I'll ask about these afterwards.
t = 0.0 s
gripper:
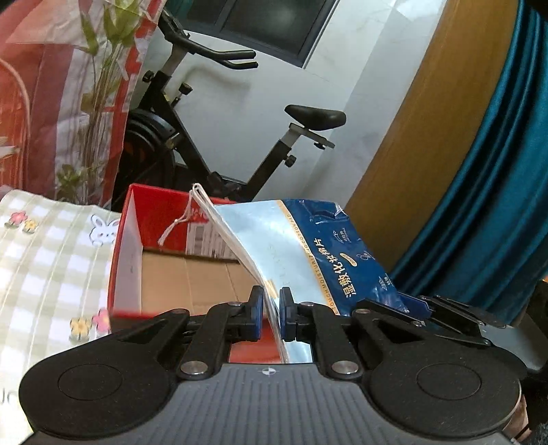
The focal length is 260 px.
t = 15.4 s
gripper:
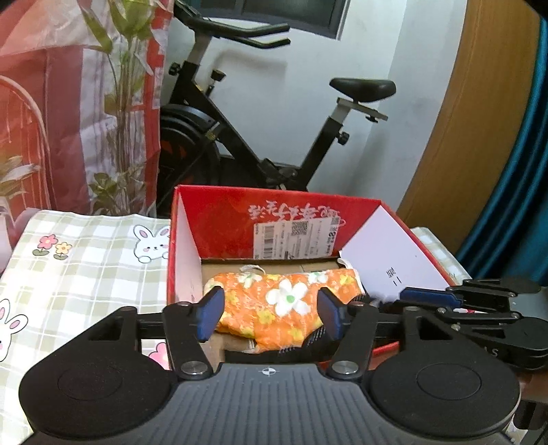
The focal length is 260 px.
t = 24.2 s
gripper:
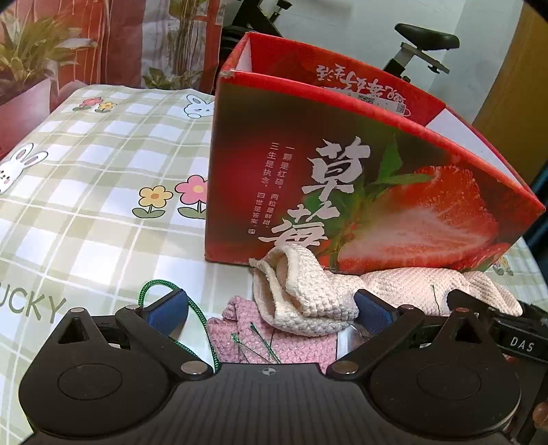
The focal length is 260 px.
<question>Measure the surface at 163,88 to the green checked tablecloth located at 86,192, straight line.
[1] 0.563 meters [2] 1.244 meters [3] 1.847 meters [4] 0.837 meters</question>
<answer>1</answer>
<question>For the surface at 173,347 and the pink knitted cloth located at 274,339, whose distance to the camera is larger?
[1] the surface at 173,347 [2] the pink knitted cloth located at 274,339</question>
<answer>2</answer>
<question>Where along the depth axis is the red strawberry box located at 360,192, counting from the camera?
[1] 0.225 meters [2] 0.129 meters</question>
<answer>2</answer>
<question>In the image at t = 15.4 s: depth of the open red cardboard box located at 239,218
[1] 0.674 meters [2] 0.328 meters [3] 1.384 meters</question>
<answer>2</answer>
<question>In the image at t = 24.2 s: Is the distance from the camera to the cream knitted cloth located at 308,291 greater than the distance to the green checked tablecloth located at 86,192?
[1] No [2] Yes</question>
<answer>1</answer>
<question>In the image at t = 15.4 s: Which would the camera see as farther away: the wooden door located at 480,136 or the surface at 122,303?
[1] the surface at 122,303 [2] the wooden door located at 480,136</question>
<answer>2</answer>
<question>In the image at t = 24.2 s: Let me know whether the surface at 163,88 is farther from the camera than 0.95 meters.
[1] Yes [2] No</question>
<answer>2</answer>
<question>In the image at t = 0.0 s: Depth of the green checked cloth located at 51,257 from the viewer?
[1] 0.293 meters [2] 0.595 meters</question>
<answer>1</answer>
